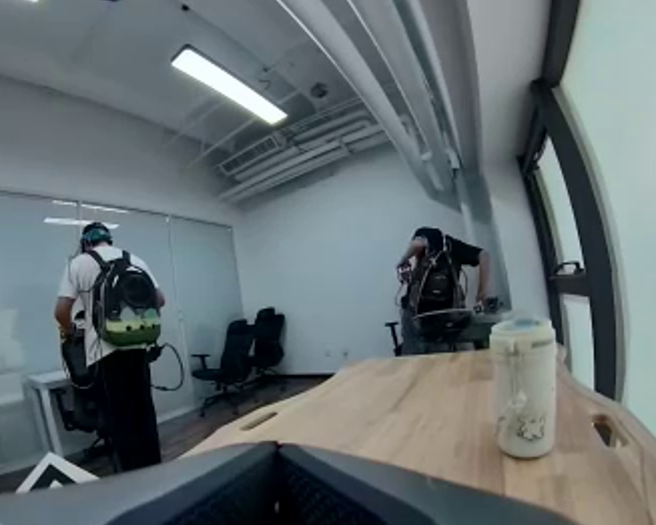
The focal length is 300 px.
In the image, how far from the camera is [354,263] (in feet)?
11.913

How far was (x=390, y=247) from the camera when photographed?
3.459 metres

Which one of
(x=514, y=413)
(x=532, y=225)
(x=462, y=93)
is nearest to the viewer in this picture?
(x=514, y=413)

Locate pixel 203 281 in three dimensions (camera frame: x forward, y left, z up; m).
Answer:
(3.634, 1.573, -0.225)

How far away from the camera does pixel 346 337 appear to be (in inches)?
142.26

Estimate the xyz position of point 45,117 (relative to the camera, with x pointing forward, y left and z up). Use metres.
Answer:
(2.075, 2.646, 1.512)

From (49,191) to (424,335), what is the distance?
334.9cm

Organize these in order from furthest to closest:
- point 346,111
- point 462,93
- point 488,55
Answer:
point 346,111, point 462,93, point 488,55

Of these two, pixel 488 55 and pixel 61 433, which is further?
pixel 61 433

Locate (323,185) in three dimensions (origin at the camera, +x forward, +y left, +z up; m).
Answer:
(3.877, 0.041, 0.989)

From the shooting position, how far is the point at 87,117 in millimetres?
2473

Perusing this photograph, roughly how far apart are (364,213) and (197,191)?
7.088 ft

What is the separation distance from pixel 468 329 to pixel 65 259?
328.8 centimetres

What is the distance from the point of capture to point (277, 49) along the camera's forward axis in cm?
245.2

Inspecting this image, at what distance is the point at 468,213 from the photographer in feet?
8.847

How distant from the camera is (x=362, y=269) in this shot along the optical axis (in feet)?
11.740

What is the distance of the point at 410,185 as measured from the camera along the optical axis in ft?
11.209

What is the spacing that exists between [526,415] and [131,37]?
324.9 centimetres

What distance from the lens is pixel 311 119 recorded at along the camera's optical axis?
3.405 meters

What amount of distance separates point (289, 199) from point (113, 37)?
107.50 inches

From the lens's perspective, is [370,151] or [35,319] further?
[370,151]

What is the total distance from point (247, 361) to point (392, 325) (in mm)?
1681

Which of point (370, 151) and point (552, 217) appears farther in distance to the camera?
point (370, 151)
